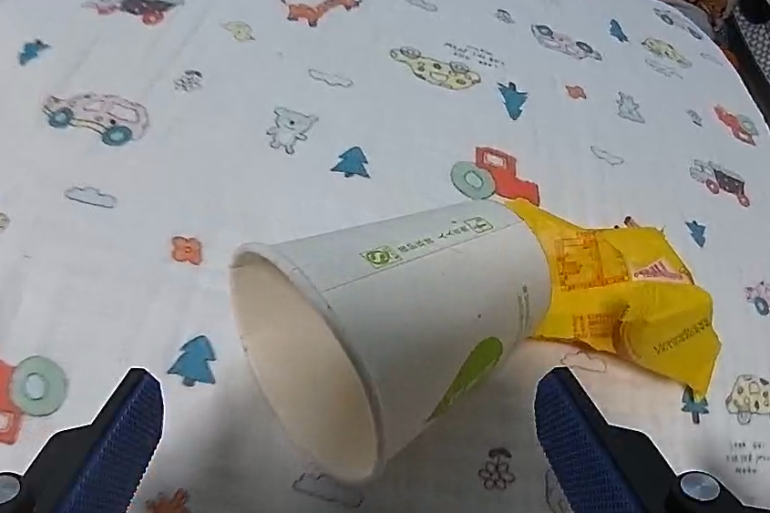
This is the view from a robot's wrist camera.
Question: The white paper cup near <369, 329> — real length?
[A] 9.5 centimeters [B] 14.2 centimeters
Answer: A

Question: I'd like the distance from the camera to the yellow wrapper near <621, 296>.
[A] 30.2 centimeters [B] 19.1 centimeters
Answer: B

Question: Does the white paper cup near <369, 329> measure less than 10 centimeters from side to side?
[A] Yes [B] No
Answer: A

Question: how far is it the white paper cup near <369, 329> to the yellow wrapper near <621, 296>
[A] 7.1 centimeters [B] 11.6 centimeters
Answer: B

